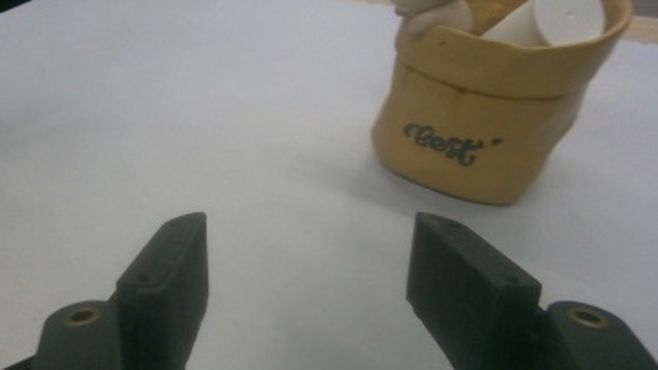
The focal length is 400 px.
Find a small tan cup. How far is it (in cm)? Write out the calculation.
Pixel: (483, 104)
Edges: (398, 59), (579, 106)
Span in pixels = sqrt((579 - 398)^2 + (106 - 59)^2) = 187 px
Physical span: about 7.0 cm
Distance from the camera = focal length * physical span / span in pixels = 400 * 7.0 / 187 = 15.0 cm
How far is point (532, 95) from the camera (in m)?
0.139
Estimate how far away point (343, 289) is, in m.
0.164
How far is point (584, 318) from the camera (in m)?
0.065
